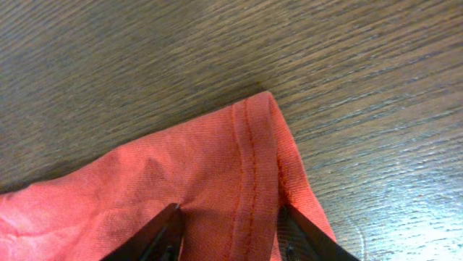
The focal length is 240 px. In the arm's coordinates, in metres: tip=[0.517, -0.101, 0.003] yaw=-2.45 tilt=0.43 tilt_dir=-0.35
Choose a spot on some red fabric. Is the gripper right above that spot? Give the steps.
Red fabric: pixel (218, 164)
Where the gripper would land: (228, 216)
Gap right in the image ≈ -0.005 m
Gap up in the image ≈ 0.021 m
Image right, in the arm's axes = (cos(yaw), sin(yaw)) = (cos(-2.45), sin(-2.45)) = (-0.770, -0.638)
Image up, in the arm's axes = (-sin(yaw), cos(yaw)) = (0.638, -0.770)
Move = gap right × image right + gap up × image up = -0.005 × (-0.770, -0.638) + 0.021 × (0.638, -0.770) = (0.017, -0.013) m
Goal = tip + move = (0.517, -0.101) + (0.017, -0.013) = (0.534, -0.114) m
Length of the move = √(0.017² + (-0.013)²) = 0.021 m
Lined up (within 0.02 m)? 0.021 ≥ 0.02, so no
